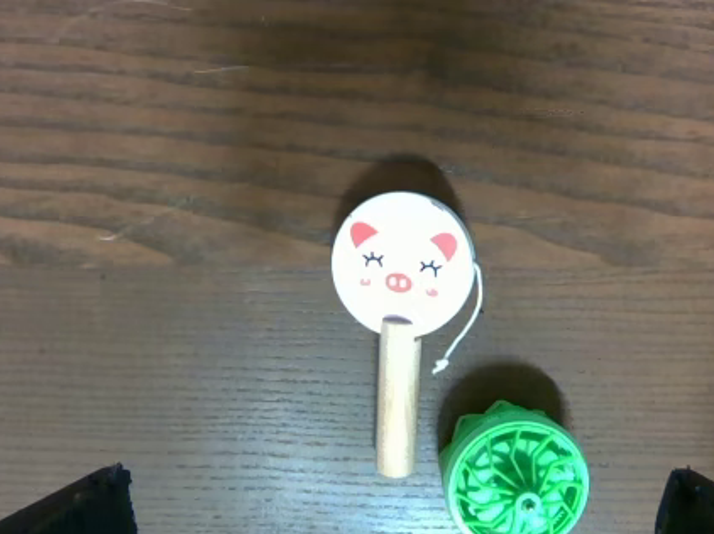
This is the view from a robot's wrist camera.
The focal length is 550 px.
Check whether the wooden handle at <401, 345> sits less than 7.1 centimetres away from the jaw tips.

no

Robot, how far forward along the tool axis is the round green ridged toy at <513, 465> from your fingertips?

About 8 centimetres along the axis.

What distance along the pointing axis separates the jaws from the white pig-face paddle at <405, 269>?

About 10 centimetres, forward only.

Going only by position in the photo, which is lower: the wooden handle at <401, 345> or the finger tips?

In the photo, the finger tips appear lower than the wooden handle at <401, 345>.

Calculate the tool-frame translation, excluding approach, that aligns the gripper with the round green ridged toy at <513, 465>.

You'd move 4 centimetres right and 6 centimetres down.

